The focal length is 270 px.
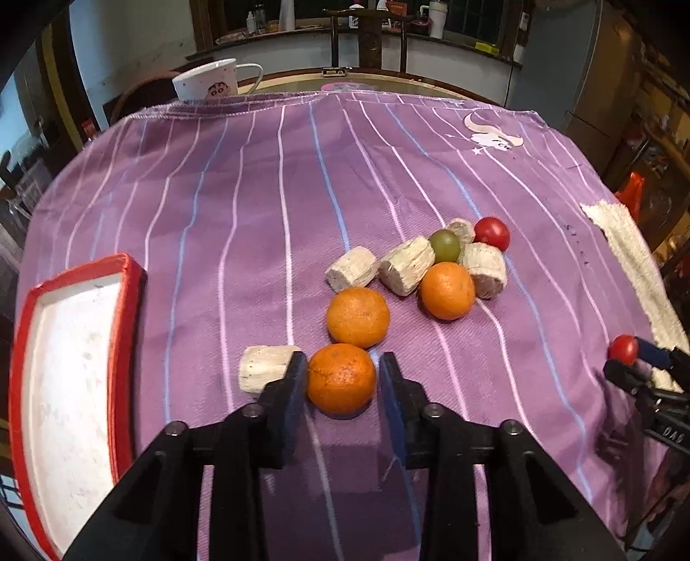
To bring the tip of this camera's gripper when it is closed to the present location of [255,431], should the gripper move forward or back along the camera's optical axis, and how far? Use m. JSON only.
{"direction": "back", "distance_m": 0.059}

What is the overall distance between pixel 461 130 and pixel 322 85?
0.955 ft

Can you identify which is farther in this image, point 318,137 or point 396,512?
point 318,137

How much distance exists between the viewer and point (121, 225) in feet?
0.613

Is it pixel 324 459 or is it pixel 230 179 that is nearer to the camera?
pixel 324 459

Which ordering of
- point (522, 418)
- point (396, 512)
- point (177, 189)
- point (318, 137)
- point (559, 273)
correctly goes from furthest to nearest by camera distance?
point (318, 137), point (177, 189), point (559, 273), point (522, 418), point (396, 512)

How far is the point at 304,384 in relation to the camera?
0.111 meters

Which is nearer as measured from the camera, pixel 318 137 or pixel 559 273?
pixel 559 273

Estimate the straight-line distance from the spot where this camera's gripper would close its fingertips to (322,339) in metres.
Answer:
0.027

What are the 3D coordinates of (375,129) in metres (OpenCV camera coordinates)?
(0.040, -0.204, 0.289)

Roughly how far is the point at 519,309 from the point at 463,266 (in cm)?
5.7

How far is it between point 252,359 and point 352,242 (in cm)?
10.4

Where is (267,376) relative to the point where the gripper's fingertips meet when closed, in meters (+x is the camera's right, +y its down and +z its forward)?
(-0.037, 0.007, -0.011)

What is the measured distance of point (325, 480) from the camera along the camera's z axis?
112 millimetres

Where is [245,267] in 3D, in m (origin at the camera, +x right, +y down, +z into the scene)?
(-0.067, -0.015, 0.170)

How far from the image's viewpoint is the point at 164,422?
120mm

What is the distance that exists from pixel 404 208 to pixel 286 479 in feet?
0.681

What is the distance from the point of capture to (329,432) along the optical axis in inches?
4.96

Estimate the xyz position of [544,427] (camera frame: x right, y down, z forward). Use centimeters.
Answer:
(13.0, 8.8, 11.7)

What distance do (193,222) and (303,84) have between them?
1.447 feet

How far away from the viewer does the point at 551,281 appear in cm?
17.5

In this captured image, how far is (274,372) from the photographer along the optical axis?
0.121 meters

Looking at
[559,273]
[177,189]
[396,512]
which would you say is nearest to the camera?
[396,512]

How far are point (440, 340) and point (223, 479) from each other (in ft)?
0.449

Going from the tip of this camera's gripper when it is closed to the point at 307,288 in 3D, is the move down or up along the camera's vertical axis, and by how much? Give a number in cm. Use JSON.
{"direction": "up", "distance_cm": 3.6}

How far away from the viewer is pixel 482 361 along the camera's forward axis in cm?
14.4

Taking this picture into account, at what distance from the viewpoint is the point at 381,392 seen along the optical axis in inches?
5.36
